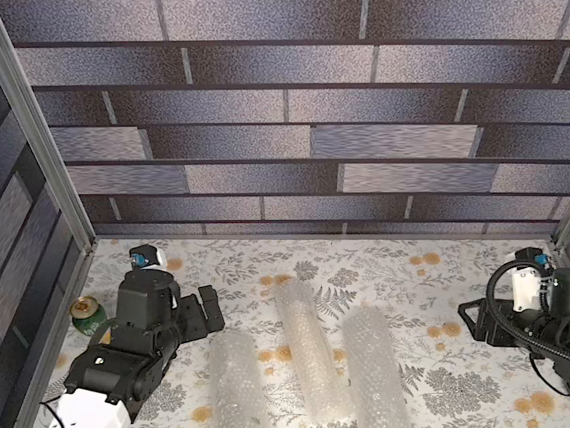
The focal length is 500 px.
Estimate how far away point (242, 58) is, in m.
0.936
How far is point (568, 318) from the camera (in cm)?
61.1
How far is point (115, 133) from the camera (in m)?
1.051
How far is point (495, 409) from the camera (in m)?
0.956
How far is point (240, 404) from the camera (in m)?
0.867
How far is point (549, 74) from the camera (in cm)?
96.0
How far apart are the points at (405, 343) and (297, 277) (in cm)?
29.1
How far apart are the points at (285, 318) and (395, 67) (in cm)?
53.3
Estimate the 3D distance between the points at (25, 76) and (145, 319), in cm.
67.4
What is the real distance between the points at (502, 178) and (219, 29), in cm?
70.2
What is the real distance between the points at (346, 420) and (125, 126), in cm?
74.4
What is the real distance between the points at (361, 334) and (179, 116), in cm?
57.7
